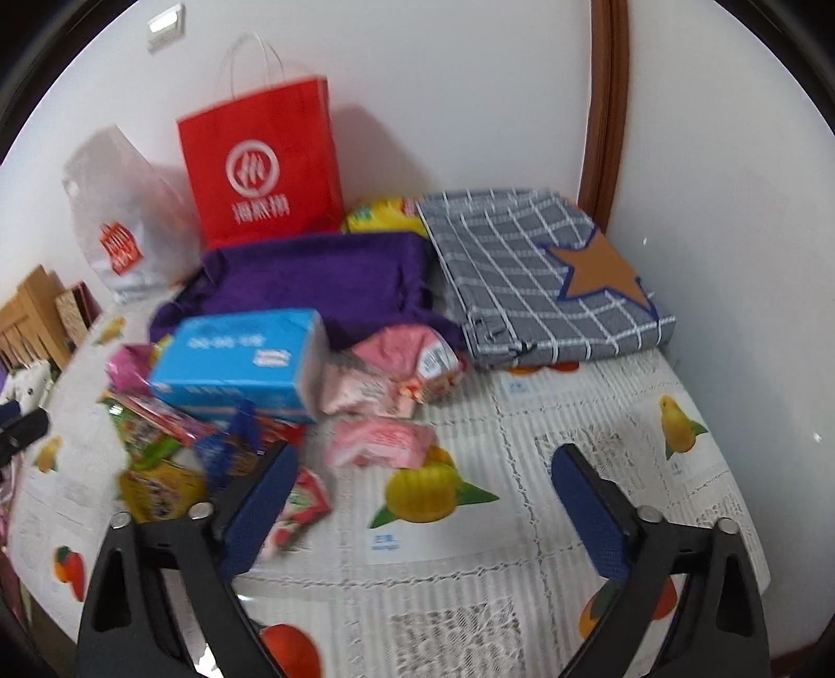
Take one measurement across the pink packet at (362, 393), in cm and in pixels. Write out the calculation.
Actual span ≈ 7.3 cm
Opposite edges: (322, 388), (412, 401)
Span in the image = √((412 - 322)² + (401 - 388)²) = 91 px
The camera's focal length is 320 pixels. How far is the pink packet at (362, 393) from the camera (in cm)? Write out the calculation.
Depth = focal length × actual span / span in the image = 320 × 7.3 / 91 = 25.7 cm
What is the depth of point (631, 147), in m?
0.39
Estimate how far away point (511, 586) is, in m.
0.16
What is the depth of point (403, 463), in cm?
19.8
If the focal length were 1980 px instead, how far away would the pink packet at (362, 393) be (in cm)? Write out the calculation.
Depth = focal length × actual span / span in the image = 1980 × 7.3 / 91 = 158.8 cm
